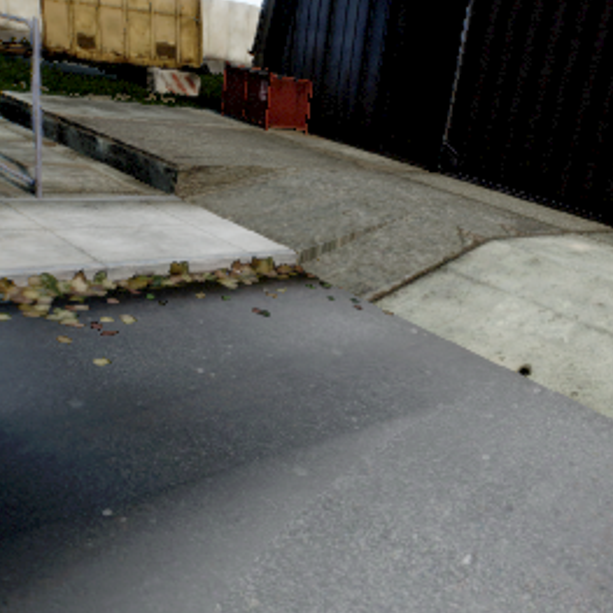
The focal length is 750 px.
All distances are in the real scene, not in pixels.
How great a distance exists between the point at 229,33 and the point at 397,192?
105 feet

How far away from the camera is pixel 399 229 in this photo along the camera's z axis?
10.8m

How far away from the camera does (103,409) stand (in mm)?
5802

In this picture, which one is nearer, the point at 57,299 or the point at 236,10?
the point at 57,299

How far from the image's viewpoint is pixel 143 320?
300 inches

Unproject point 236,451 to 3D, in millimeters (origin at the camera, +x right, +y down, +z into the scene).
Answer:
(-483, 1064, 5416)

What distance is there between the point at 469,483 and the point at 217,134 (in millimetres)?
12060

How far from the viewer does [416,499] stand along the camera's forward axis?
5033mm

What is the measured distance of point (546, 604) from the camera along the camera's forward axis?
4088 millimetres

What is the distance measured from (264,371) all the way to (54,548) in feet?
9.49

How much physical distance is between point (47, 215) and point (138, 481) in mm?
6006

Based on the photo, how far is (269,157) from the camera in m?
14.1

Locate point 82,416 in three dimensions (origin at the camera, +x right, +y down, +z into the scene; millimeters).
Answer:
(-1605, 832, 5662)

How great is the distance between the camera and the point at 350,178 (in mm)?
13339

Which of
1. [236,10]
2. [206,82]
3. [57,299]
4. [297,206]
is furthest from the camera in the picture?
[236,10]

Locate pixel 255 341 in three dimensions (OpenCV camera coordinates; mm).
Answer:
(-467, 376, 7471)

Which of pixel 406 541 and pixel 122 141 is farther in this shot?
pixel 122 141

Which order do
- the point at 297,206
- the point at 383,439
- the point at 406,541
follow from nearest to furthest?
the point at 406,541 → the point at 383,439 → the point at 297,206

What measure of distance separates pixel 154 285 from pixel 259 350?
196cm

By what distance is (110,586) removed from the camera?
3948 millimetres

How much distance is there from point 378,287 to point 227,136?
25.0 ft

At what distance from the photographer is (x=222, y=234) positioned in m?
10.4
